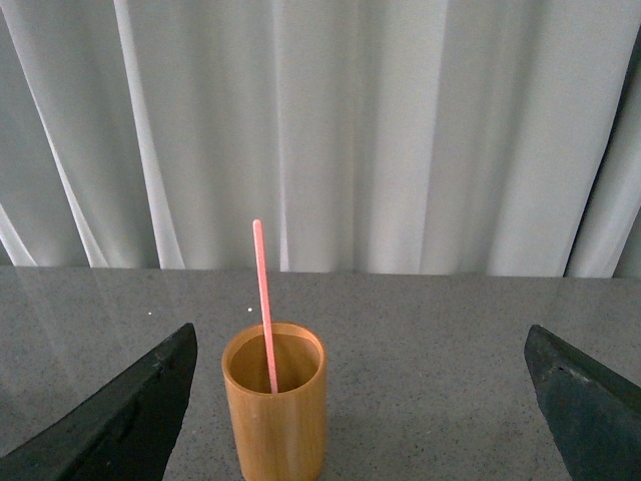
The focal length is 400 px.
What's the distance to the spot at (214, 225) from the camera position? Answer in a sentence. The spot at (214, 225) sits about 62.6 centimetres away.
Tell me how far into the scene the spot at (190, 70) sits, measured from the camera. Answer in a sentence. The camera is 50.5 centimetres from the spot at (190, 70).
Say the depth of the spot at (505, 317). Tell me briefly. Looks like 54.7 centimetres.
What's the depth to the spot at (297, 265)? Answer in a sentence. The camera is 64.5 centimetres from the spot at (297, 265).
